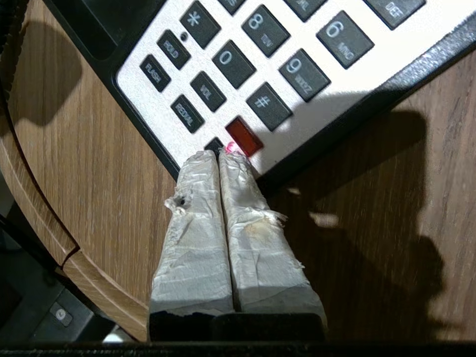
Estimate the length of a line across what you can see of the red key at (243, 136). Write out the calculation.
Actual size ~ 1.5 cm
Edges: (232, 121), (256, 152)
Apparent size = sqrt((256 - 232)**2 + (152 - 121)**2) = 39 px
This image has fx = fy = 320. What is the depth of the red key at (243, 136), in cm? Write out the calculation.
Distance from the camera = focal length * actual size / apparent size = 320 * 1.5 / 39 = 12.3 cm
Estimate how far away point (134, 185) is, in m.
0.188
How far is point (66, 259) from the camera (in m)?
0.204
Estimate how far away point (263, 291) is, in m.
0.071
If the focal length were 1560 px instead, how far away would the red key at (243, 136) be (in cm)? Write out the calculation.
Distance from the camera = focal length * actual size / apparent size = 1560 * 1.5 / 39 = 60.0 cm
